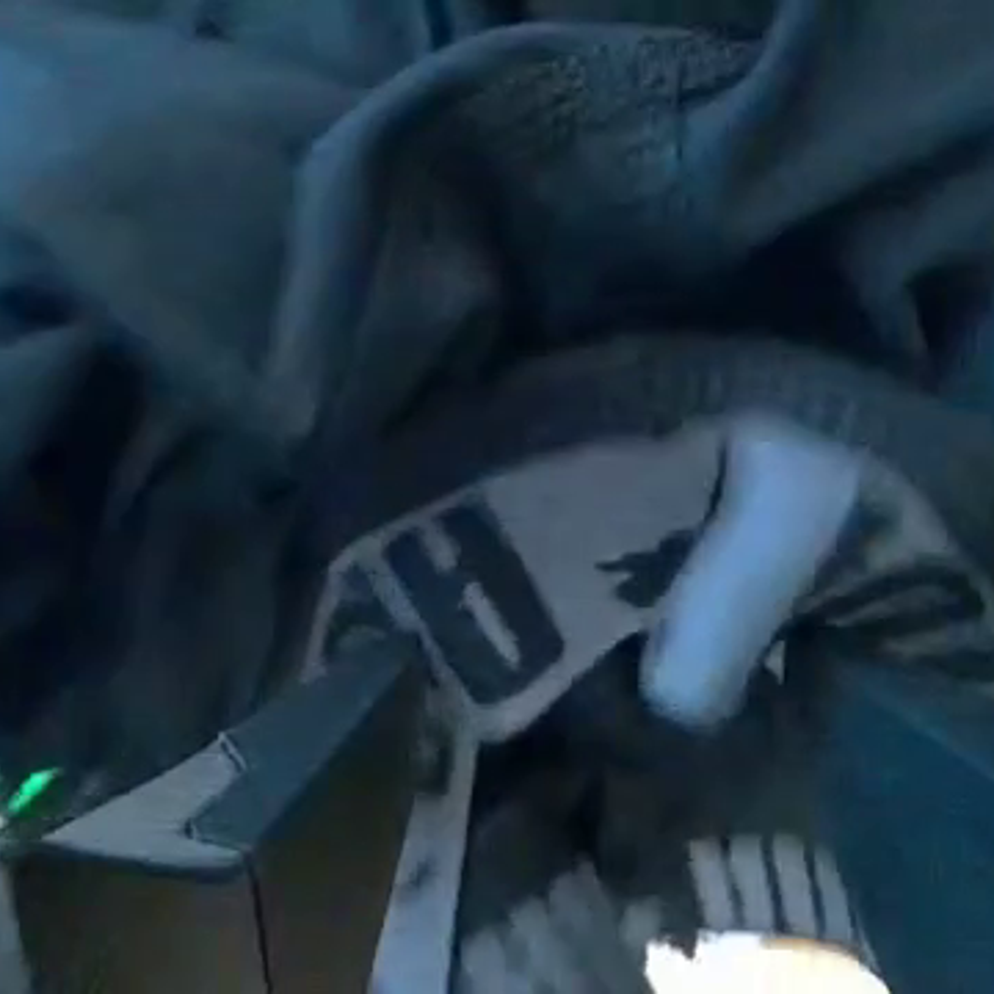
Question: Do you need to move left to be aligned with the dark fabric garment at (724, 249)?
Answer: no

